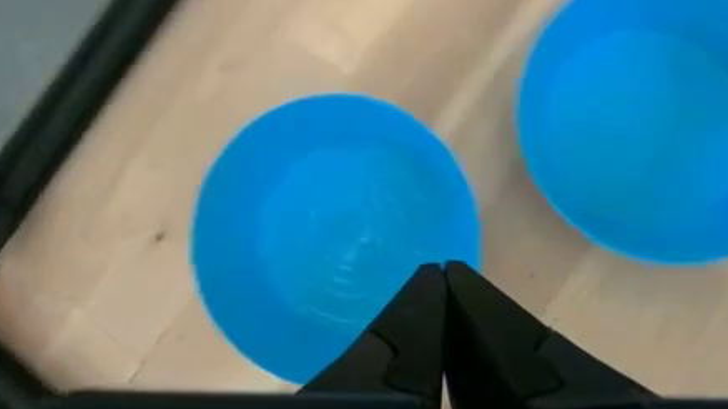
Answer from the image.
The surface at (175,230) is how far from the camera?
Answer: 11.4 in
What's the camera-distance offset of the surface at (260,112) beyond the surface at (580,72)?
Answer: 1.7 in
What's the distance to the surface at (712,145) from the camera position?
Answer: 9.2 in
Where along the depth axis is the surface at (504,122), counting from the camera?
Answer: 10.4 in
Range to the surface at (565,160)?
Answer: 9.7 in
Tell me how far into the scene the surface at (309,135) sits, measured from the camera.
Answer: 10.0 in
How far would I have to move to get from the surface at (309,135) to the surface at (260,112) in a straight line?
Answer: 1.9 in
